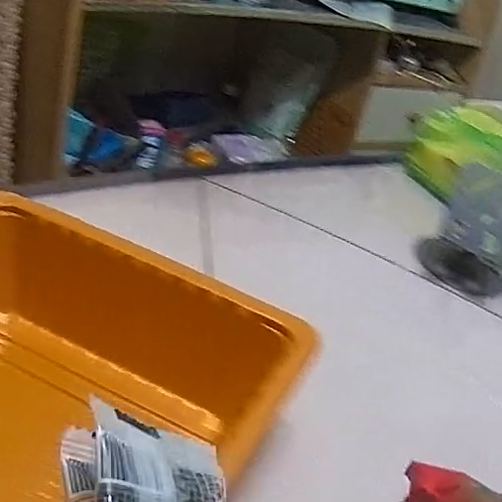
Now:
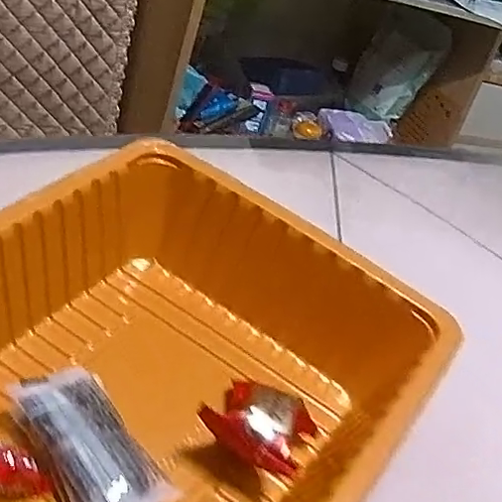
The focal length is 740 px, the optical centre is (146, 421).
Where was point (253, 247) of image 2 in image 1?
[103, 284]
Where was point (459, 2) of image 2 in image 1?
[336, 9]
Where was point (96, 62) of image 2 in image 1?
out of view
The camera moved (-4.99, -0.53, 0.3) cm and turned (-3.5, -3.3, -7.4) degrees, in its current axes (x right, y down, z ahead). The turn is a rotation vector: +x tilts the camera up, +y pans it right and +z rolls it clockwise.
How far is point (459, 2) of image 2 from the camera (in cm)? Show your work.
Match in image 1: (336, 9)
Lens distortion: too large to triangulate
Estimated depth ≈ 101.5 cm
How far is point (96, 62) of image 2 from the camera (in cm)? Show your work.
Match in image 1: out of view, so can't triangulate
Estimated depth ≈ 104.8 cm
